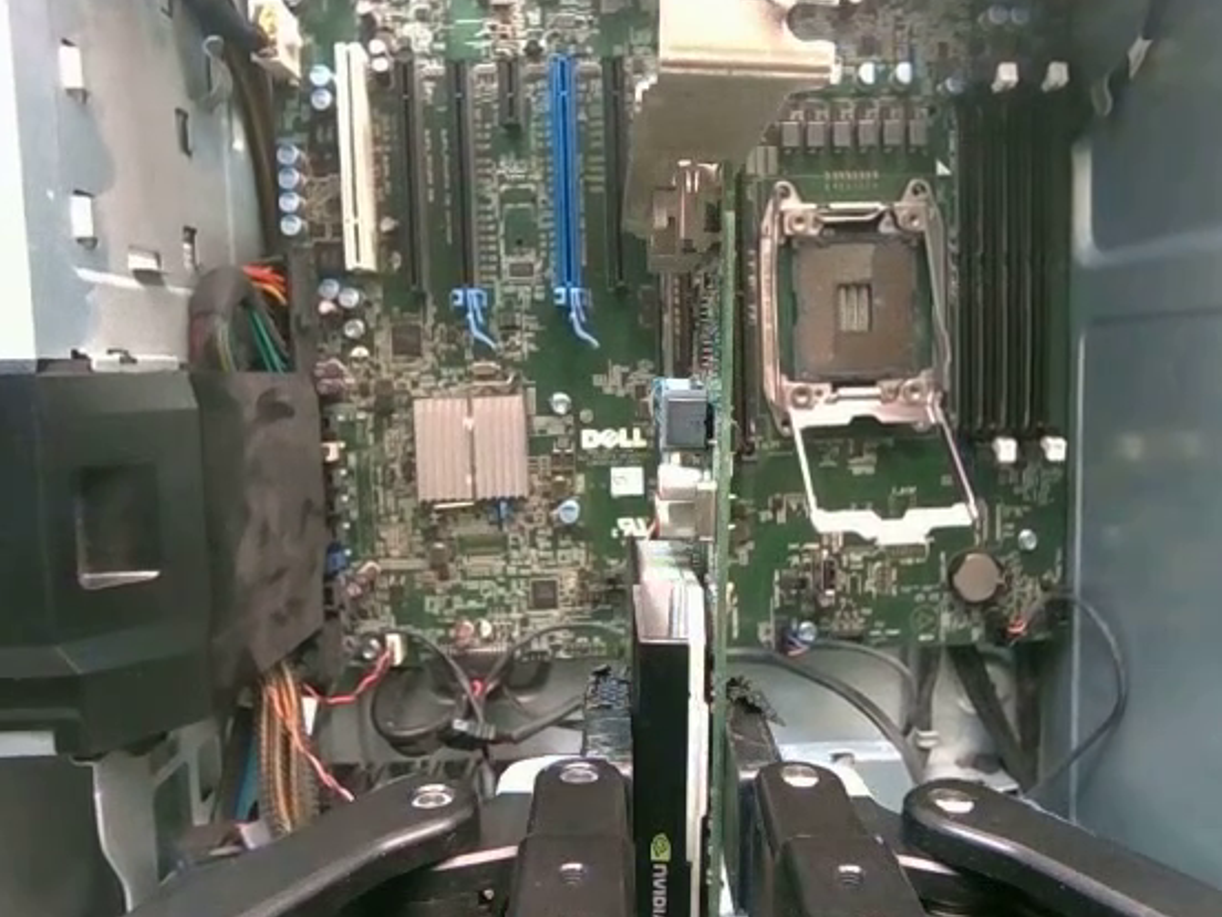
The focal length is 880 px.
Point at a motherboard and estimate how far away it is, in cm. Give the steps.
Location: (516, 364)
Opposite edges: (318, 306), (1063, 267)
Span in pixels = sqrt((1063 - 318)^2 + (306 - 267)^2) = 746 px
Actual span: about 30.3 cm
Distance = focal length * actual span / span in pixels = 880 * 30.3 / 746 = 35.7 cm
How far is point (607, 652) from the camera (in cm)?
36.6
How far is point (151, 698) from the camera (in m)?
0.232
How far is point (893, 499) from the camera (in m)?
0.366
